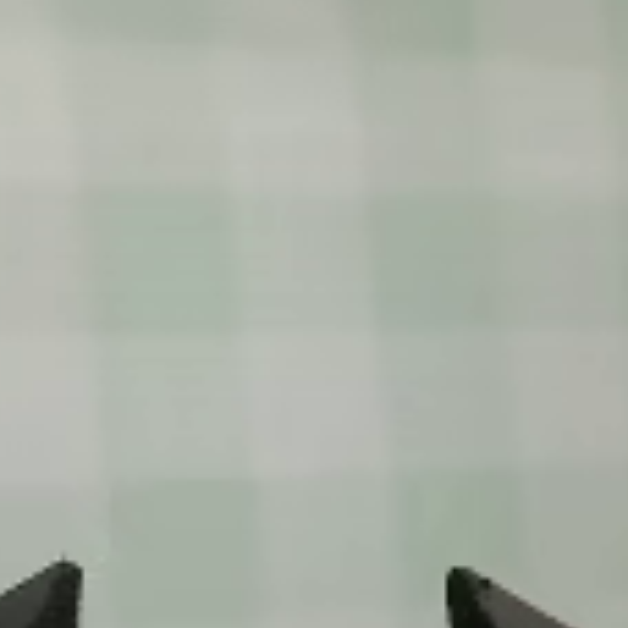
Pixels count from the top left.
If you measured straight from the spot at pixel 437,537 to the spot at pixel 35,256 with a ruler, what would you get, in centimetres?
Straight line: 13.1 cm.
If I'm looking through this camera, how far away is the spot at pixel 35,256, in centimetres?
Its depth is about 32.7 cm.
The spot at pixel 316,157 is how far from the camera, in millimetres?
Its depth is about 356 mm.
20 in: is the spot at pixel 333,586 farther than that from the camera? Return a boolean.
False
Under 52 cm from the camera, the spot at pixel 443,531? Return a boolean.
True
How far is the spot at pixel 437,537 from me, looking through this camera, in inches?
Roughly 14.1 in.
